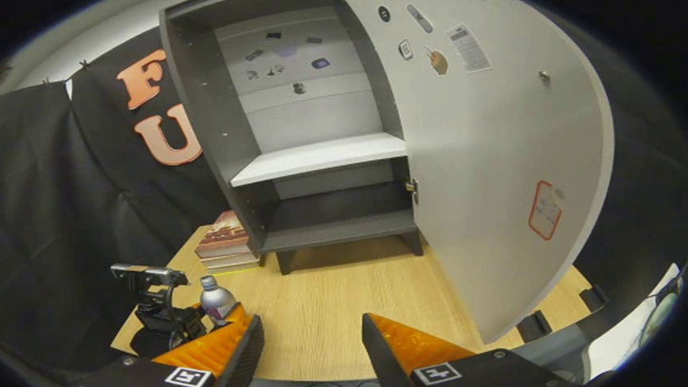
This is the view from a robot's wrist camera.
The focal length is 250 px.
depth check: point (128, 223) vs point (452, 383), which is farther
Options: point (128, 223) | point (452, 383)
point (128, 223)
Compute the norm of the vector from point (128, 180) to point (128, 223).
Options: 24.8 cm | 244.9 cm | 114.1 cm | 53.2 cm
24.8 cm
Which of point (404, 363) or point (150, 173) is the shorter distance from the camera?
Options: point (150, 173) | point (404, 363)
point (404, 363)
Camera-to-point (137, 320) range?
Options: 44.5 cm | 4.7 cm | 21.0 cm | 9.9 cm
44.5 cm
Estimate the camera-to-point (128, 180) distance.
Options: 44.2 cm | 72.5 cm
72.5 cm
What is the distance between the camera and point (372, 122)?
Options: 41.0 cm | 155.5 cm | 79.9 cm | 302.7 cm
79.9 cm
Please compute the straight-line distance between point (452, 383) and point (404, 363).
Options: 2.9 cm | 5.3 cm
2.9 cm
